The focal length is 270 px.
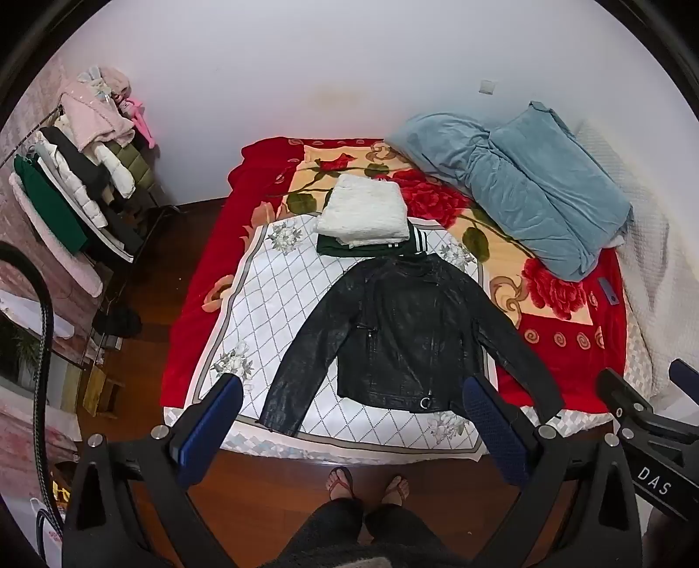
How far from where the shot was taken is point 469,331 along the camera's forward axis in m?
0.66

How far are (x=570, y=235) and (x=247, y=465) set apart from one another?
4.906 ft

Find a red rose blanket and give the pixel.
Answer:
[564, 350]

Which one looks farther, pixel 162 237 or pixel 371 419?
pixel 162 237

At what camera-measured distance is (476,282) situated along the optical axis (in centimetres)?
74.5

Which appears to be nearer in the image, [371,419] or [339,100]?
[371,419]

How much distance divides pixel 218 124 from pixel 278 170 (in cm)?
53.2

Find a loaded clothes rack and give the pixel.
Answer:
(74, 184)

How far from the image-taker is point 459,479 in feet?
2.59

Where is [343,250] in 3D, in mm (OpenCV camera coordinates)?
(-14, -139, 800)

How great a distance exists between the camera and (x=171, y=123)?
103.2 cm

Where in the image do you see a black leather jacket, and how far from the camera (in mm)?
(406, 332), 663 mm

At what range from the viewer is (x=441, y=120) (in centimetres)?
84.3

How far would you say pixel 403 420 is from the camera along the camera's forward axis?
1.814 ft

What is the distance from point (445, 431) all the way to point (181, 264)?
1.58 m

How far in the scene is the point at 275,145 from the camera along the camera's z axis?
118.1 cm

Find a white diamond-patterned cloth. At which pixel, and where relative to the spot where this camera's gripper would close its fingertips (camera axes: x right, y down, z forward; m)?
(271,315), offset (-0.212, 0.016, 0.591)

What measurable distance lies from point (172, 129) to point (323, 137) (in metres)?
0.91

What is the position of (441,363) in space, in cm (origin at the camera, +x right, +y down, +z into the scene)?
(22.6, 16.2, 61.0)

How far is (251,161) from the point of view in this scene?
1139 mm

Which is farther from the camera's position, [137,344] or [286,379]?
[137,344]

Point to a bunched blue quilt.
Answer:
[524,188]
